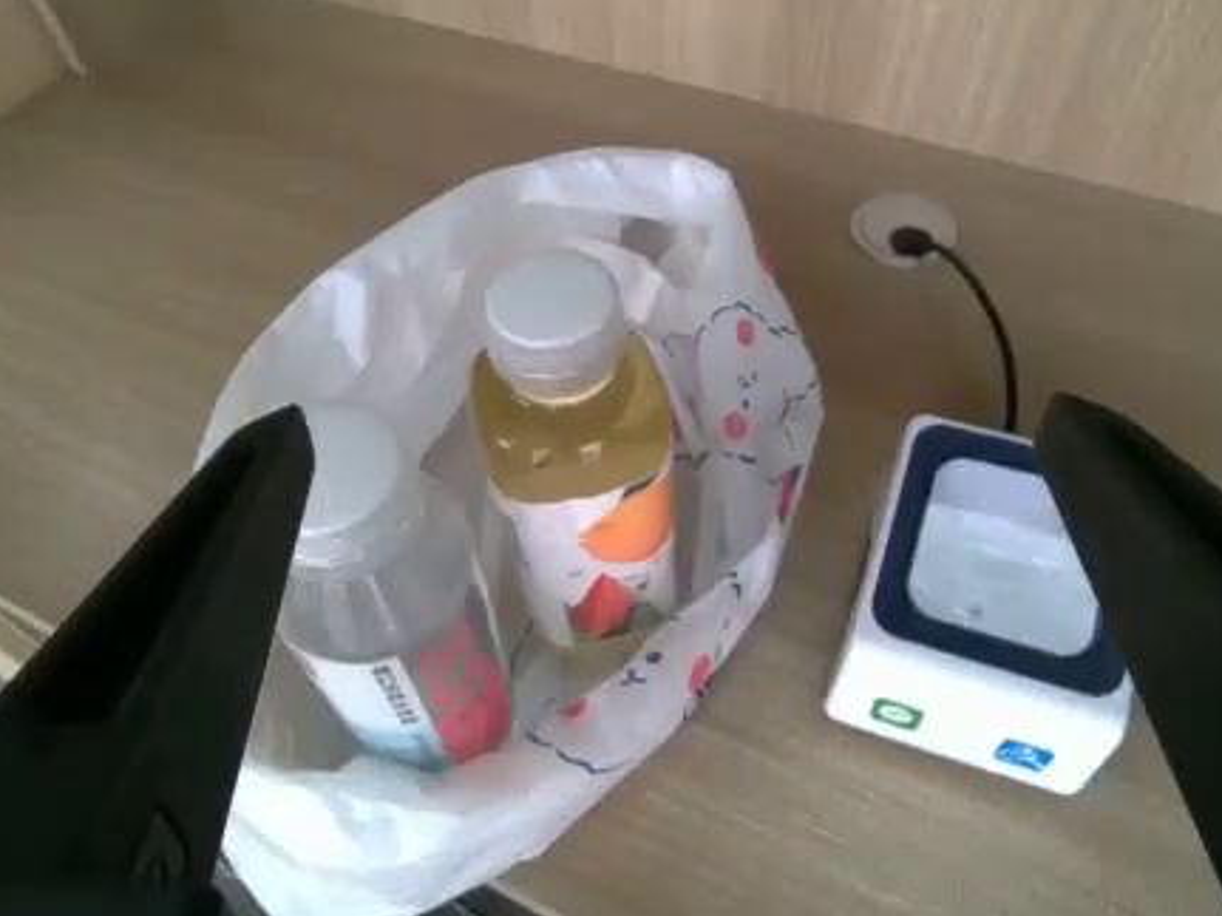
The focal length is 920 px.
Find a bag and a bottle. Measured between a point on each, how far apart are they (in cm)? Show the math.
Bag: pixel (364, 838), depth: about 26.7 cm
Bottle: pixel (565, 384), depth: about 25.5 cm
Difference across the image: about 14.5 cm
Depth difference = 26.7 - 25.5 = 1.2 cm
Distance = sqrt(difference across the image^2 + depth difference^2) = sqrt(14.5^2 + 1.2^2) = 14.5 cm
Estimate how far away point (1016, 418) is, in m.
0.423
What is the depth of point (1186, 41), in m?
0.446
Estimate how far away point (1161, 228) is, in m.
0.511
